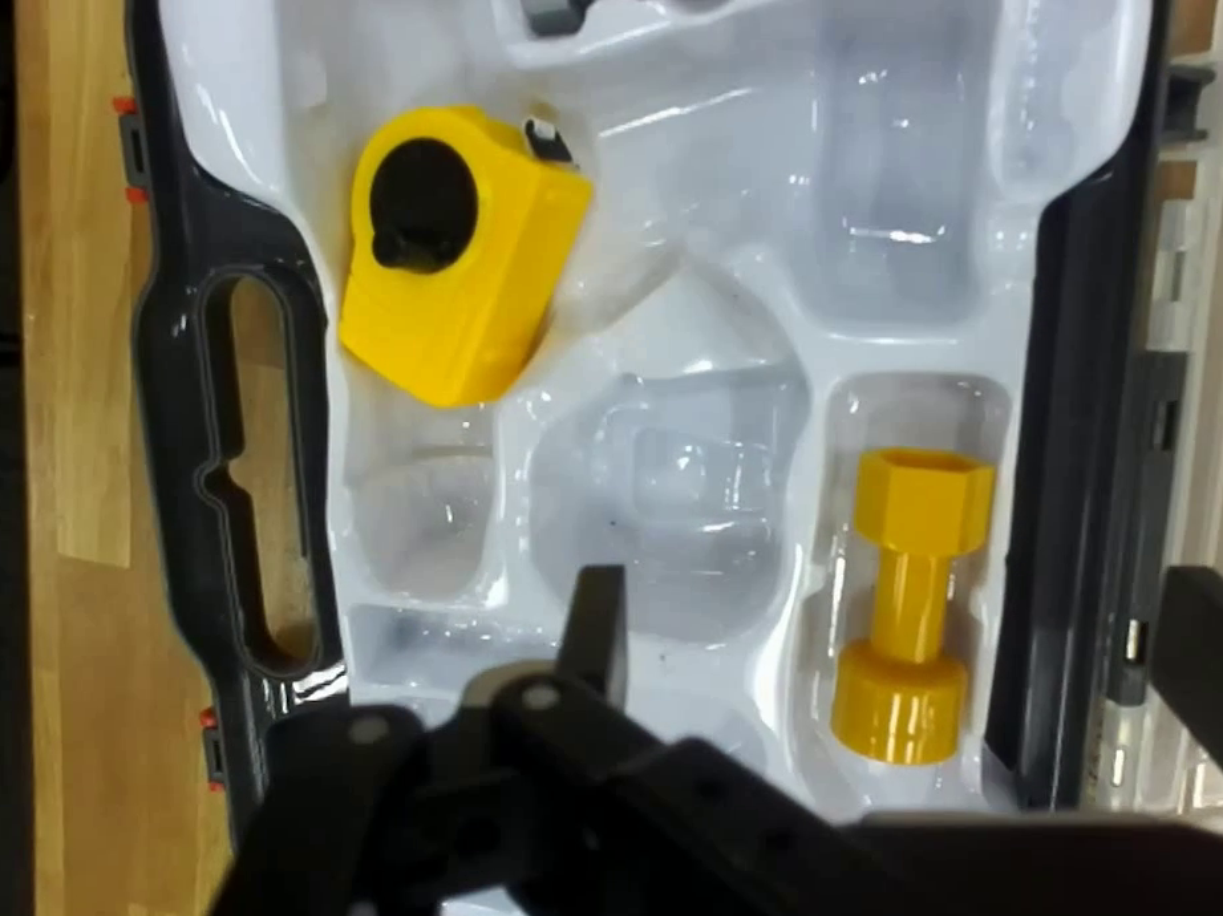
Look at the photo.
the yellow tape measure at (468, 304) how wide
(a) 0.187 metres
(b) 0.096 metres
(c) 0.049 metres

c

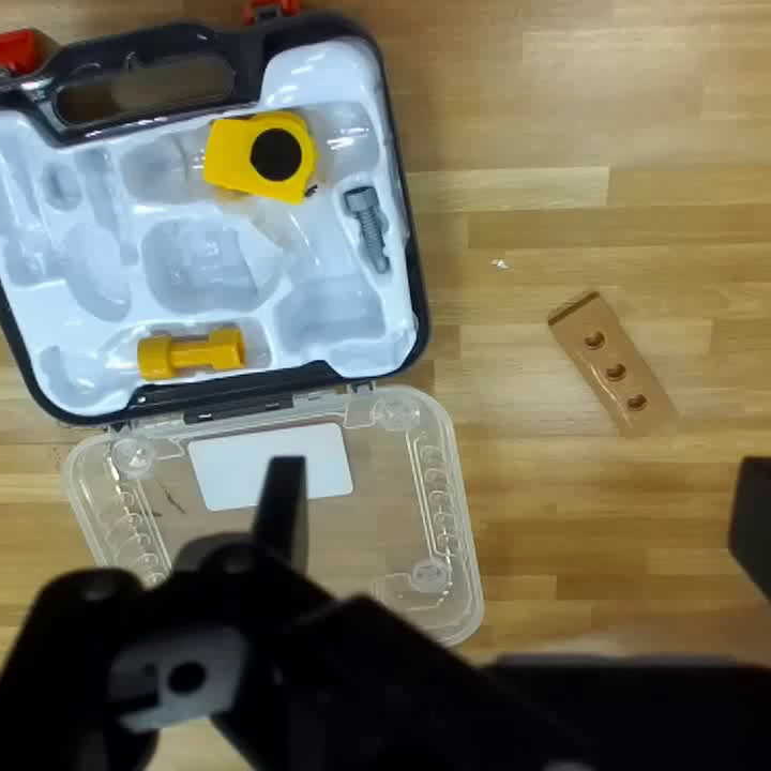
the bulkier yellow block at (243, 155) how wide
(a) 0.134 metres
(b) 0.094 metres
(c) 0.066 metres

c

